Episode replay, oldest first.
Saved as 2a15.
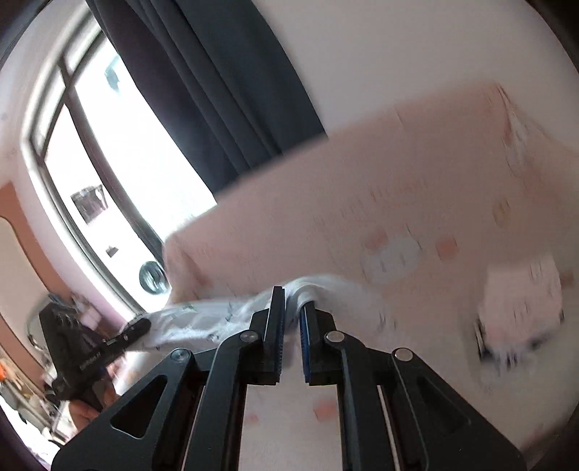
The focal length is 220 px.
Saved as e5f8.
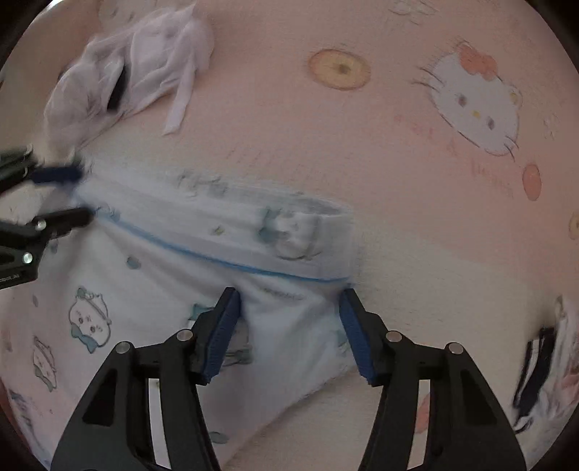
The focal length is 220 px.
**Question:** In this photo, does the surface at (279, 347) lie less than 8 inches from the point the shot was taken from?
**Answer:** Yep.

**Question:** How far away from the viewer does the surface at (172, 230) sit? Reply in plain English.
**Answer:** Approximately 5.3 inches.

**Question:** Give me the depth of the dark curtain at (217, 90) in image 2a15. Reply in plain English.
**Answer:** 25.1 inches.

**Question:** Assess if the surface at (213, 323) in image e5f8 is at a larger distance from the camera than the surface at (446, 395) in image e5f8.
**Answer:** Yep.

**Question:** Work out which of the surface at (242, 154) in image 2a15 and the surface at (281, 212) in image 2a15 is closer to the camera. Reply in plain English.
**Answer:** The nearer one is the surface at (281, 212) in image 2a15.

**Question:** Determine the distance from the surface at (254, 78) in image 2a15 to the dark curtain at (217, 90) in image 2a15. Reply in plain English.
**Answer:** My estimate is 5.5 inches.

